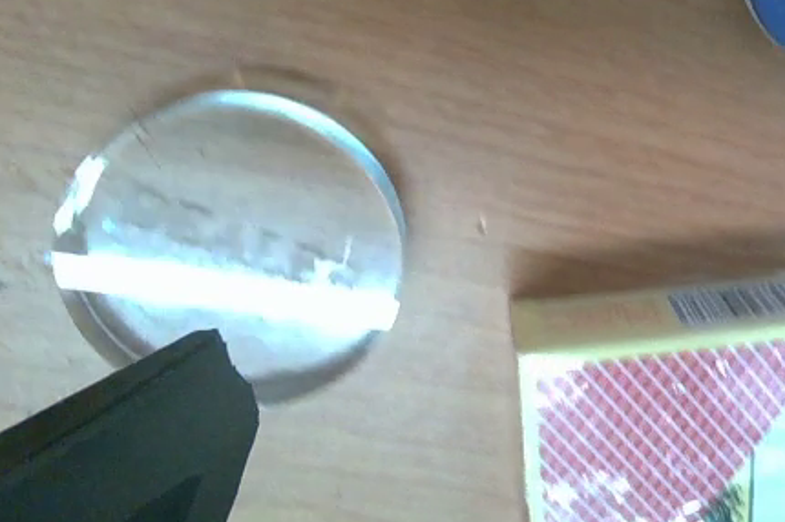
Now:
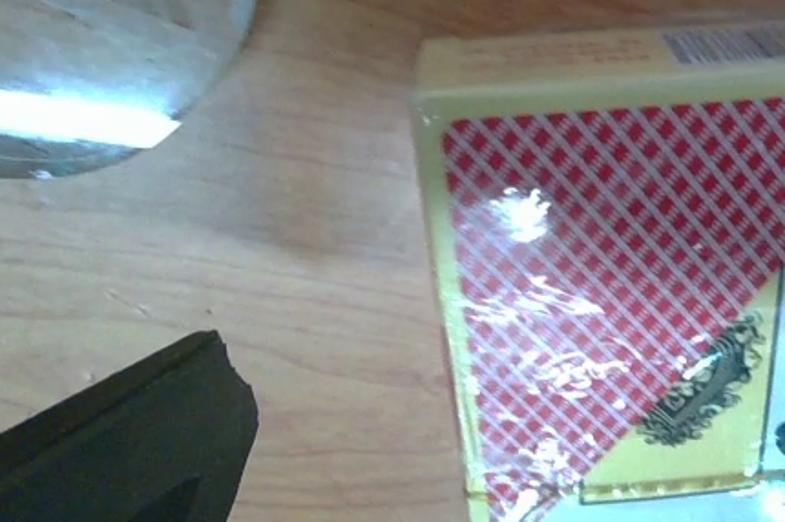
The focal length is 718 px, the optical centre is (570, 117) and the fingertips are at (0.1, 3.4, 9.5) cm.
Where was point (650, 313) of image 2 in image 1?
[666, 487]
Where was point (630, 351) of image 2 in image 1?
[654, 515]
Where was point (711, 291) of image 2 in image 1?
[706, 471]
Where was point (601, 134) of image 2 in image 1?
[634, 372]
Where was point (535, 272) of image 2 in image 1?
[591, 462]
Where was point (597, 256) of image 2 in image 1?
[631, 450]
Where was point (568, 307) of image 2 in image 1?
[612, 486]
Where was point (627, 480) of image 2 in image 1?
out of view
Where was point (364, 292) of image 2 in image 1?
[457, 476]
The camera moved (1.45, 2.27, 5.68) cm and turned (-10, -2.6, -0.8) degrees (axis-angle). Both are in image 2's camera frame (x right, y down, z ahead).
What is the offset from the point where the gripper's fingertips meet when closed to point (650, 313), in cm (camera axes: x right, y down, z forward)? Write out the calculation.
In image 1: (666, 487)
Lens distortion: small
Corrected for the turn = (666, 487) rotated by (10, 2.6, 0.8) degrees = (688, 343)
Parallax in x = 688 - 650 = 38 px
Pixels from centre = 688 - 570 = 118 px
Depth = (focal length * move right - pixels from centre * move ahead) / parallax = (718 * 1.45 - 118 * 5.68) / 38 = (1041.1 - 670.24) / 38 = 370.86 / 38 = 9.8 cm
Right of the camera = (x - centre x) * depth / focal length = (650 - 570) * 9.8 / 718 = 1.1 cm
Down from the camera = (y - centre y) * depth / focal length = (313 - 117) * 9.8 / 718 = 2.7 cm
Offset = (right, down, depth) - fingertips = (1.1, 2.7, 9.8) - (0.1, 3.4, 9.5) = (1.0, -0.7, 0.3) cm
If I closed now, would that point be between the fingertips? maybe
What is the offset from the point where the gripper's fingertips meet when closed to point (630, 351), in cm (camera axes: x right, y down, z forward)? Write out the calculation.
In image 1: (654, 515)
Lens distortion: small
Corrected for the turn = (654, 515) rotated by (10, 2.6, 0.8) degrees = (675, 367)
Parallax in x = 675 - 630 = 45 px
Pixels from centre = 675 - 570 = 105 px
Depth = (focal length * move right - pixels from centre * move ahead) / parallax = (718 * 1.45 - 105 * 5.68) / 45 = (1041.1 - 596.4) / 45 = 444.7 / 45 = 9.9 cm
Right of the camera = (x - centre x) * depth / focal length = (630 - 570) * 9.9 / 718 = 0.8 cm
Down from the camera = (y - centre y) * depth / focal length = (351 - 117) * 9.9 / 718 = 3.2 cm
Offset = (right, down, depth) - fingertips = (0.8, 3.2, 9.9) - (0.1, 3.4, 9.5) = (0.7, -0.2, 0.4) cm
If I closed now, would that point be between the fingertips? yes
